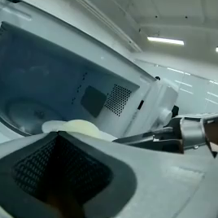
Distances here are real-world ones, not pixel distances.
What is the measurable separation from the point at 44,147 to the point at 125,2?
15.109ft

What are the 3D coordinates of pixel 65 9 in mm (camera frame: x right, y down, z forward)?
(-989, -2664, 2459)

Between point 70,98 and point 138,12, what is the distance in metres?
4.607

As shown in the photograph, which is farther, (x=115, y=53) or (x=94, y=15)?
(x=94, y=15)

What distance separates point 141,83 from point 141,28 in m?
4.959

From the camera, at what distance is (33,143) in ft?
0.271

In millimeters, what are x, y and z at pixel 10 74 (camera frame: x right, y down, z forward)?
(-311, -98, 300)

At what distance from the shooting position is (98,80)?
38.3cm

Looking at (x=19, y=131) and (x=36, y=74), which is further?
(x=36, y=74)

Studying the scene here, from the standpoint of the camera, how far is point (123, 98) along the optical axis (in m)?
0.313

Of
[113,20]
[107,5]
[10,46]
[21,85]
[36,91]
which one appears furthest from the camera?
[113,20]

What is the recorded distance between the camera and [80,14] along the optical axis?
9.223 feet

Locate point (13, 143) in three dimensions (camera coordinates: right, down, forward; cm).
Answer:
(-6.6, 3.0, 7.4)

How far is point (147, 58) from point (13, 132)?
5.539 m

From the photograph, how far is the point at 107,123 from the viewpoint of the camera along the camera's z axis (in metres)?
0.330

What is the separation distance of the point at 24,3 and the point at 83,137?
0.163 m

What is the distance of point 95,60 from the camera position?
18.3cm

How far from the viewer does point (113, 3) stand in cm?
303.6

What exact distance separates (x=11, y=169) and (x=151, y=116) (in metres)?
0.293

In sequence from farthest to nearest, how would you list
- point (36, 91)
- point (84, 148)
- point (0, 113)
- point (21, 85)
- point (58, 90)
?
point (58, 90) → point (36, 91) → point (21, 85) → point (0, 113) → point (84, 148)

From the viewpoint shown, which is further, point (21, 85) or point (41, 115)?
point (21, 85)

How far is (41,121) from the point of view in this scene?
271 millimetres

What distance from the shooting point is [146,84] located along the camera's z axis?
0.293m
